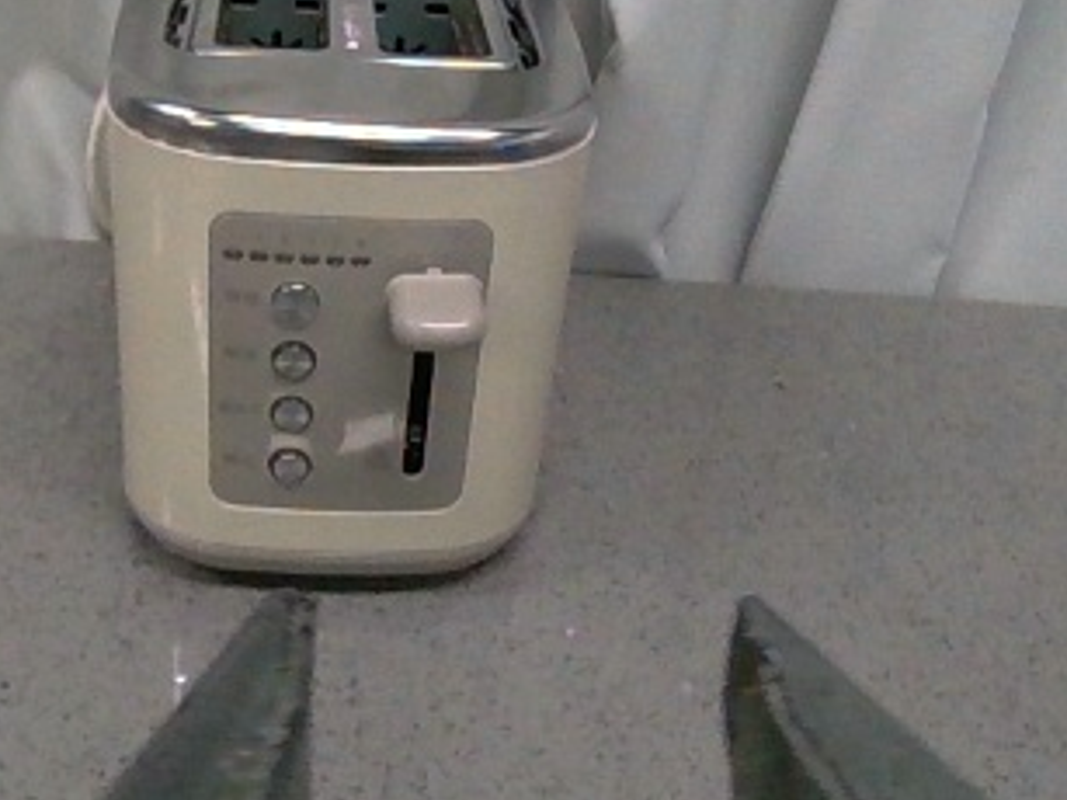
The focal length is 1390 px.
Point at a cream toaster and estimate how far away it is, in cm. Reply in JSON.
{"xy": [345, 120], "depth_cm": 39.7}
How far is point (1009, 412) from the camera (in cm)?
63.4
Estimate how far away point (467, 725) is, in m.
0.454
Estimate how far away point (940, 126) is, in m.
0.649
